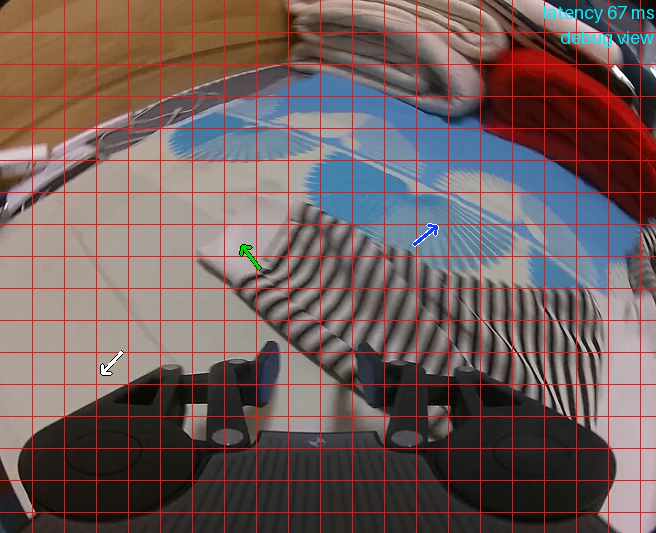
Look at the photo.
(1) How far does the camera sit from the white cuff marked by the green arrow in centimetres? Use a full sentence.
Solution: Looking through the camera, the white cuff marked by the green arrow is about 27.7 cm away.
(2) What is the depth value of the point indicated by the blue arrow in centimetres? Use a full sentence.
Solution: The point indicated by the blue arrow appears at a camera distance of 32.9 cm.
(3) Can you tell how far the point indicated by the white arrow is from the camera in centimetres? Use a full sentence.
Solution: The distance from the camera to the point indicated by the white arrow is 19.2 cm.
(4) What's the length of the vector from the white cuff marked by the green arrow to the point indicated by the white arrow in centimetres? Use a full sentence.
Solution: The white cuff marked by the green arrow and the point indicated by the white arrow are 17.3 cm apart.
